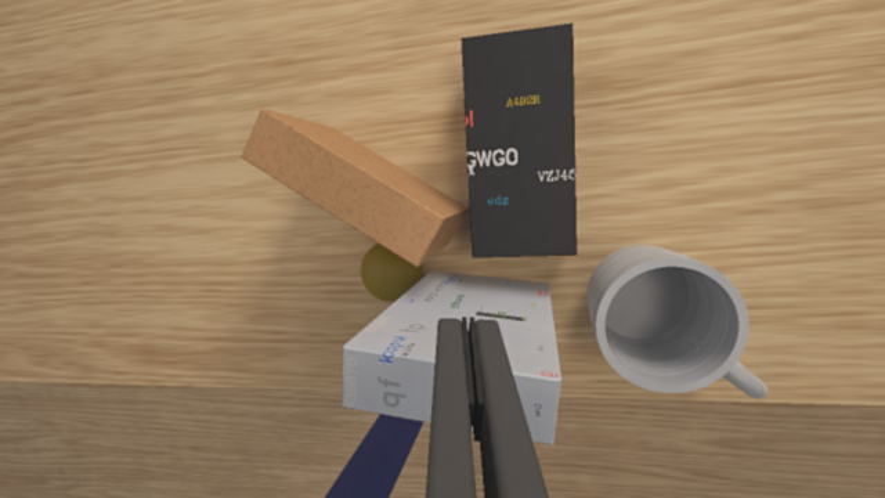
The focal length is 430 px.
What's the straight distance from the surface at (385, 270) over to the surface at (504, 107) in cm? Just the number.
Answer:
12.2
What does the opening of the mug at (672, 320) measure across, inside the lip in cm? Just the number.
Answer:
6.4
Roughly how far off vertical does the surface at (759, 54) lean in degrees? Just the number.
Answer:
90
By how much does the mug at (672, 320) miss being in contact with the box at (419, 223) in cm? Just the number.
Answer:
9.1
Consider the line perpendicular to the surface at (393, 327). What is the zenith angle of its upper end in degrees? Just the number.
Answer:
90
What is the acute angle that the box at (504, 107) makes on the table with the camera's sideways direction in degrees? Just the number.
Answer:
86
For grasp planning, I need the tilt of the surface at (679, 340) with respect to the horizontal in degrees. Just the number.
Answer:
87
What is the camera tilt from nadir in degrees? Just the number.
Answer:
15
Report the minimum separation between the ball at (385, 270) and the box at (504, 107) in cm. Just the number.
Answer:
4.0
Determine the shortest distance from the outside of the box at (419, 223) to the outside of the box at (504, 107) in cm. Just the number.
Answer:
0.7
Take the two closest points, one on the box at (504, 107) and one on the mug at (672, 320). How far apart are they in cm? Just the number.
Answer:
2.0
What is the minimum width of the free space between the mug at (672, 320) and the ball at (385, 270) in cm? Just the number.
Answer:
10.9
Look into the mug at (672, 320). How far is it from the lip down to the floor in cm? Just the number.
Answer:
6.4
